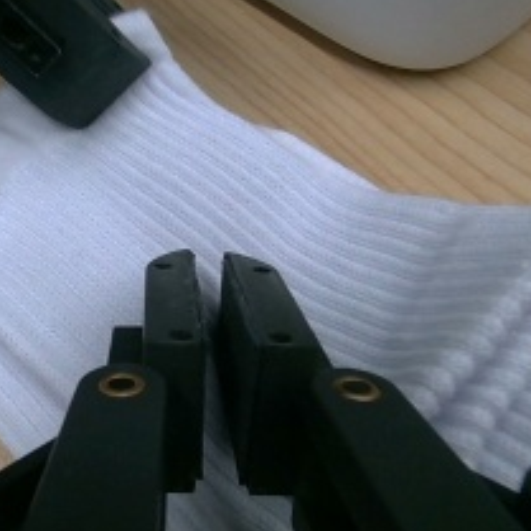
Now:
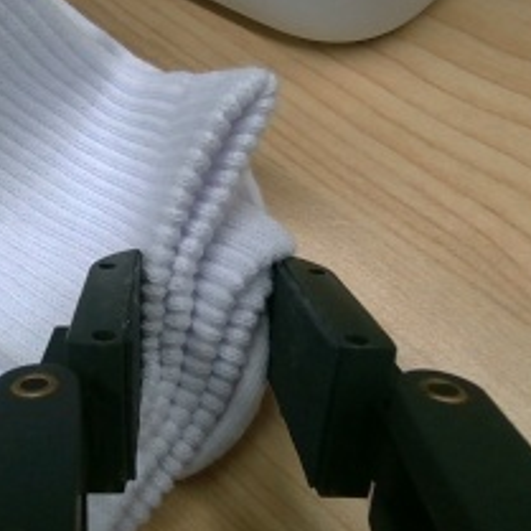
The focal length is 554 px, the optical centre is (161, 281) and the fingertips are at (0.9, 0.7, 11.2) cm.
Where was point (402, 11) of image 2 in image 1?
[471, 47]
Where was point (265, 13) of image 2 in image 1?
[337, 31]
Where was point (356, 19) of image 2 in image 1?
[429, 48]
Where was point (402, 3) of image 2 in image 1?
[474, 40]
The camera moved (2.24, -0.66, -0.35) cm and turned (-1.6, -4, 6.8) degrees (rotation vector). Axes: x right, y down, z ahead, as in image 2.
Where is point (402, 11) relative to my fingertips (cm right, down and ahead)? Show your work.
Same point in image 1: (471, 47)
Lens distortion: small
Corrected for the turn = (471, 47) rotated by (1.6, 4, -6.8) degrees = (495, -21)
Parallax in x = 495 - 402 = 93 px
Pixels from centre = 495 - 161 = 334 px
Depth = (focal length * move right - pixels from centre * move ahead) / parallax = (554 * 2.24 - 334 * (-0.35)) / 93 = (1240.96 - (-116.9)) / 93 = 1357.86 / 93 = 14.6 cm
Right of the camera = (x - centre x) * depth / focal length = (402 - 161) * 14.6 / 554 = 6.4 cm
Down from the camera = (y - centre y) * depth / focal length = (11 - 281) * 14.6 / 554 = -7.1 cm
Offset = (right, down, depth) - fingertips = (6.4, -7.1, 14.6) - (0.9, 0.7, 11.2) = (5.5, -7.8, 3.4) cm
Between the fingers? no
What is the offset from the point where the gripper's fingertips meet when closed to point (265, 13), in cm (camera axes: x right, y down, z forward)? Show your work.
Same point in image 1: (337, 31)
Lens distortion: small
Corrected for the turn = (337, 31) rotated by (1.6, 4, -6.8) degrees = (350, -16)
Parallax in x = 350 - 265 = 85 px
Pixels from centre = 350 - 161 = 189 px
Depth = (focal length * move right - pixels from centre * move ahead) / parallax = (554 * 2.24 - 189 * (-0.35)) / 85 = (1240.96 - (-66.15)) / 85 = 1307.11 / 85 = 15.4 cm
Right of the camera = (x - centre x) * depth / focal length = (265 - 161) * 15.4 / 554 = 2.9 cm
Down from the camera = (y - centre y) * depth / focal length = (13 - 281) * 15.4 / 554 = -7.4 cm
Offset = (right, down, depth) - fingertips = (2.9, -7.4, 15.4) - (0.9, 0.7, 11.2) = (2.0, -8.1, 4.2) cm
Between the fingers? no
